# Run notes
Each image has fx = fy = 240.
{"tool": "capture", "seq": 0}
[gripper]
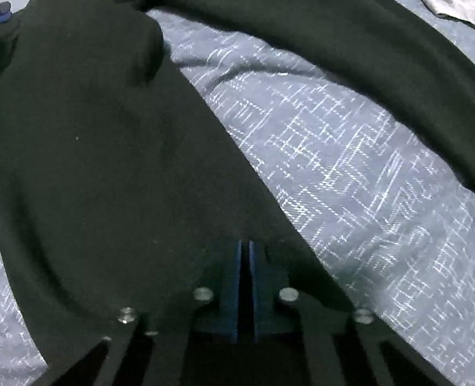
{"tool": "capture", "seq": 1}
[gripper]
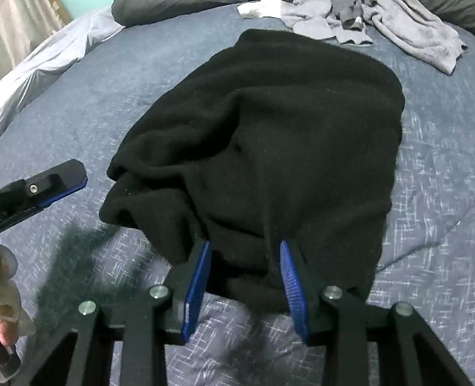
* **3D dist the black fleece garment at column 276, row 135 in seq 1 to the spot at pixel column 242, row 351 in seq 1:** 6.2 inches.
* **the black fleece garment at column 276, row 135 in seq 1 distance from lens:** 6.4 inches.
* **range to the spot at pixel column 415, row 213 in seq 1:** 6.7 inches.
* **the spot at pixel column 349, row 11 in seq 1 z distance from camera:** 14.7 inches.
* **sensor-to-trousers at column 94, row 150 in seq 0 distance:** 4.6 inches.
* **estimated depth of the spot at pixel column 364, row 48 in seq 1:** 13.8 inches.
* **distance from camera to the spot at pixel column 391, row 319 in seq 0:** 4.0 inches.
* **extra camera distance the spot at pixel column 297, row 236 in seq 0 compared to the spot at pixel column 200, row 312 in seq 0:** 1.5 inches.
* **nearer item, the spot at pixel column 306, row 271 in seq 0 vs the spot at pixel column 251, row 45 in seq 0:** The spot at pixel column 306, row 271 in seq 0.
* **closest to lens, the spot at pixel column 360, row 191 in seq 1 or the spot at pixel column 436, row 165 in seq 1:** The spot at pixel column 360, row 191 in seq 1.
